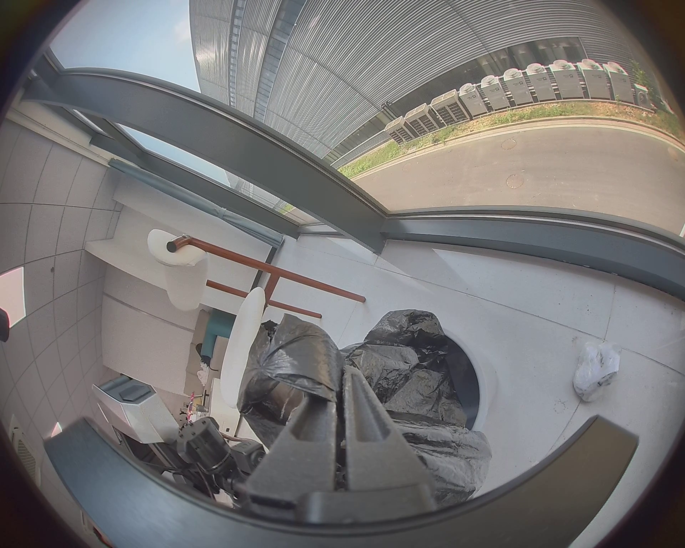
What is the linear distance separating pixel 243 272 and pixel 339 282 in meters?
2.36

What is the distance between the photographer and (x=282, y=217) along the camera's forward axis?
1.95 meters

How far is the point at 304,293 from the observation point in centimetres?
135.0

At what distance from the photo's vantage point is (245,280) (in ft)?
9.36

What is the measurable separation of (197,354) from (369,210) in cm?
395.5

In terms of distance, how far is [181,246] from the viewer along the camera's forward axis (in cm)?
39.2

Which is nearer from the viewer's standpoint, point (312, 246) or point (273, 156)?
point (273, 156)

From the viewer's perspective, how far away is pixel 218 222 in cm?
236.1

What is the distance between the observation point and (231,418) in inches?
63.98

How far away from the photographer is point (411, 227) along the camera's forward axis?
63.4cm

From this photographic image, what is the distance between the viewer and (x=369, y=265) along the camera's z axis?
2.775 ft

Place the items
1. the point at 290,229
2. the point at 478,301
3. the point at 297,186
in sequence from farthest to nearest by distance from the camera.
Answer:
the point at 290,229
the point at 297,186
the point at 478,301

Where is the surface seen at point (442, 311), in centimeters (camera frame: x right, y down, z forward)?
(29.3, 10.5, 48.7)

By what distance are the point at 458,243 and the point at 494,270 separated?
0.14m

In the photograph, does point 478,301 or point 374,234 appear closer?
point 478,301

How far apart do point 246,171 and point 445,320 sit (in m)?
0.75

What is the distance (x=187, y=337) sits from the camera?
2.85 metres

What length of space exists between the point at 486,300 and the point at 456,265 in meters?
0.14

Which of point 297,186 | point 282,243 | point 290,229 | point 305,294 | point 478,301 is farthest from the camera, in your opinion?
point 282,243

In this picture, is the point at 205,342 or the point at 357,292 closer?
the point at 357,292

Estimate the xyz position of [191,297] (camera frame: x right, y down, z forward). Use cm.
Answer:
(-60.9, 9.3, 62.7)

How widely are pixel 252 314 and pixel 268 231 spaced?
235.4cm

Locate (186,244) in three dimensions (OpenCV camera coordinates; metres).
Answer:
(-0.431, -0.085, 0.424)
